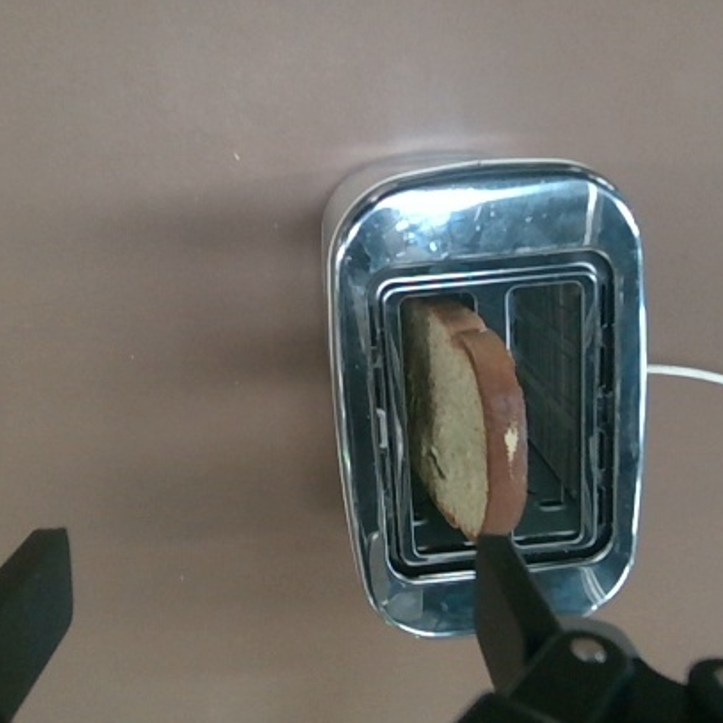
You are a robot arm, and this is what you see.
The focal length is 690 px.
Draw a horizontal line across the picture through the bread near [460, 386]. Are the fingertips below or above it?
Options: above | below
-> below
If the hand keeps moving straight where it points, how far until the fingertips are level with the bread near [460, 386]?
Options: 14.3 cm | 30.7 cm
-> 14.3 cm
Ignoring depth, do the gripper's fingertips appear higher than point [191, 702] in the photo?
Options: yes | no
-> yes
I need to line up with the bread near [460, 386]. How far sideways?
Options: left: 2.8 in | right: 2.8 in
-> right: 2.8 in
